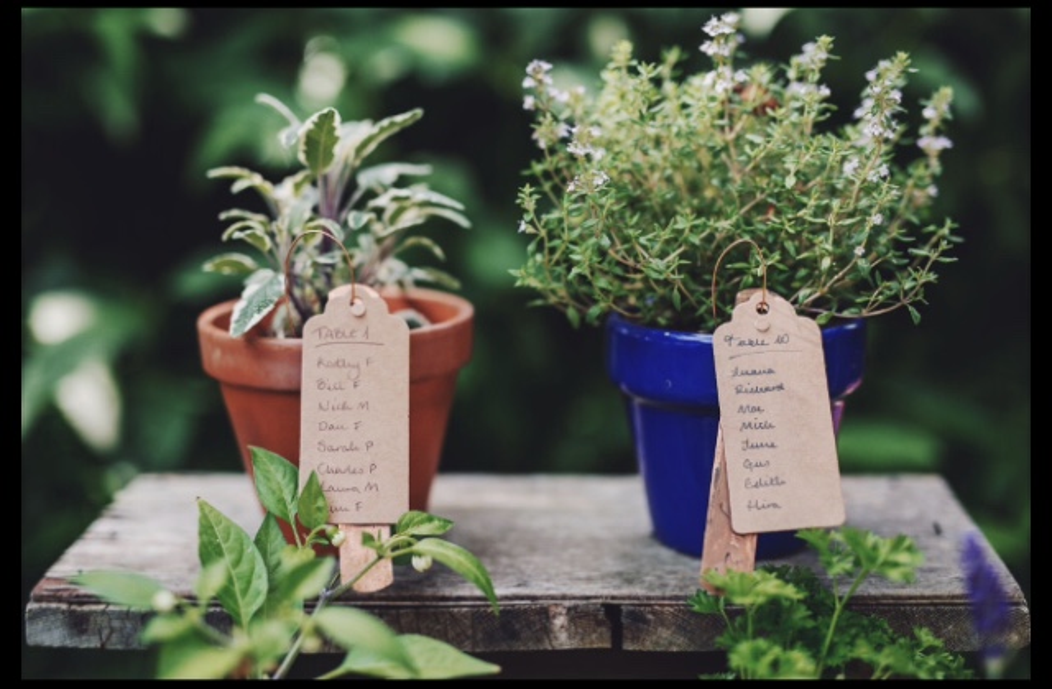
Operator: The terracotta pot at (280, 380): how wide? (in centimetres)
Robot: about 12.0 cm
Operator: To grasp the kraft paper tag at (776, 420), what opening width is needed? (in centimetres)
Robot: about 5.0 cm
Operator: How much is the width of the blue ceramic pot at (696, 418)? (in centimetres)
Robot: about 12.8 cm
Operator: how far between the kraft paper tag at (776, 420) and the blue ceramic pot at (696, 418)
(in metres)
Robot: about 0.054 m
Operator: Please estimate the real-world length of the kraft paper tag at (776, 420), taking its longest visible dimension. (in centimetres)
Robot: about 10.9 cm
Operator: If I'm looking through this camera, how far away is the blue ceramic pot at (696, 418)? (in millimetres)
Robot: about 764 mm
